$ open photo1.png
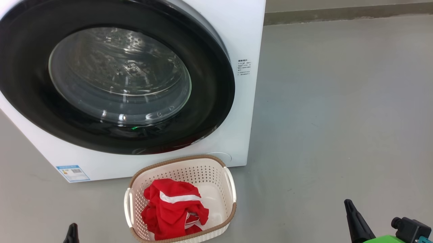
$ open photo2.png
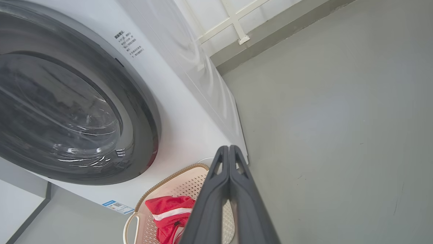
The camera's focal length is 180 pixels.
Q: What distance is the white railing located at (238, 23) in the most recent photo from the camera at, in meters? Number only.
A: 0.972
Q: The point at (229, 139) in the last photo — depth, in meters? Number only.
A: 0.472
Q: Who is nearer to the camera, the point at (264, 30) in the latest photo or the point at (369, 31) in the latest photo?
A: point at (369, 31) in the latest photo
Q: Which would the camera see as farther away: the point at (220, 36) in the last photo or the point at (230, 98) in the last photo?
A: point at (220, 36) in the last photo
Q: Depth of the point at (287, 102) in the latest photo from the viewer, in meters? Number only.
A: 0.667
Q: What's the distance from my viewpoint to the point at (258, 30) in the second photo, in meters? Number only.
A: 1.131
